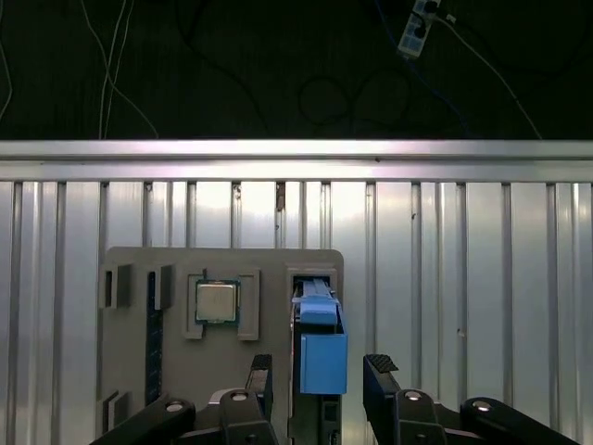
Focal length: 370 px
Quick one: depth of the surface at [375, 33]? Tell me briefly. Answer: The surface at [375, 33] lies at roughly 1165 millimetres from the camera.
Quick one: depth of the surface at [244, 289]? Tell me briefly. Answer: The surface at [244, 289] lies at roughly 307 millimetres from the camera.
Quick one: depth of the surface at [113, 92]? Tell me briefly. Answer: The surface at [113, 92] lies at roughly 1197 millimetres from the camera.
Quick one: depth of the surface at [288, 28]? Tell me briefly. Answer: The surface at [288, 28] lies at roughly 1178 millimetres from the camera.
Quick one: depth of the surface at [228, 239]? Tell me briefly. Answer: The surface at [228, 239] lies at roughly 325 millimetres from the camera.
